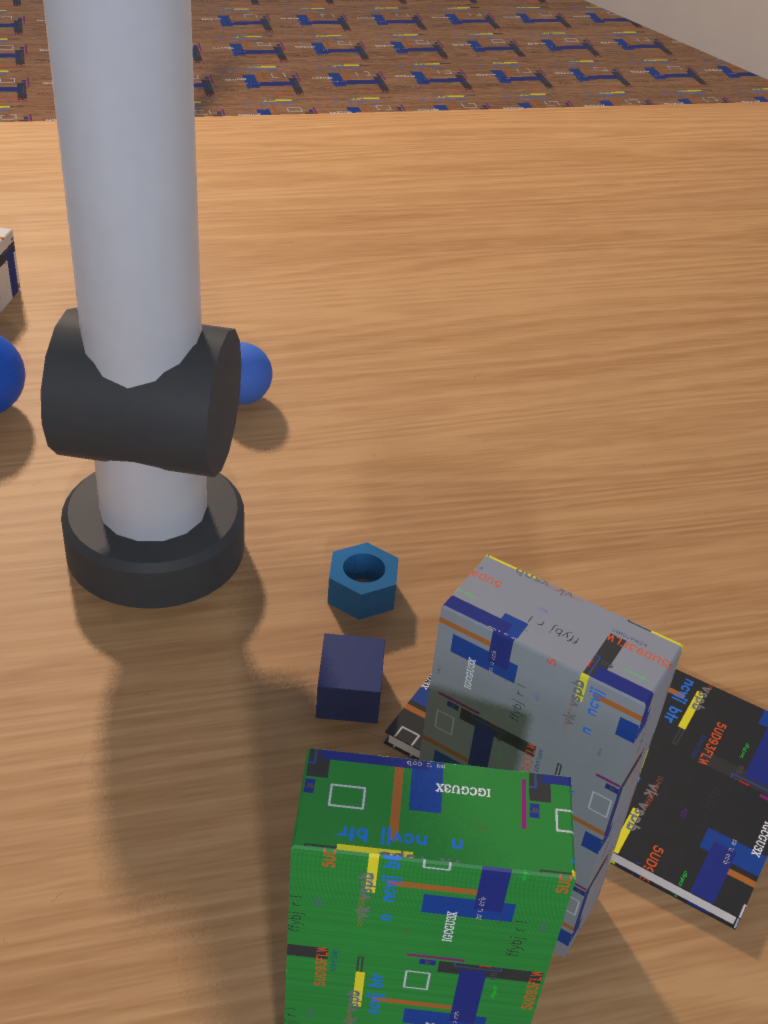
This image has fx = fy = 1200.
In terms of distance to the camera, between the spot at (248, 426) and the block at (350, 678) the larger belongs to the spot at (248, 426).
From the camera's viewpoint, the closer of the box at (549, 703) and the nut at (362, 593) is the box.
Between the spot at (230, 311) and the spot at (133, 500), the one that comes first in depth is the spot at (133, 500).
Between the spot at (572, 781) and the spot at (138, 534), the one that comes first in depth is the spot at (572, 781).
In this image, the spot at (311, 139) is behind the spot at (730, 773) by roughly 57.7 centimetres.
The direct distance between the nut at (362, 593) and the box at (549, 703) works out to 23.6 centimetres.
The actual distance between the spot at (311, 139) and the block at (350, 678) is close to 72.7 centimetres.
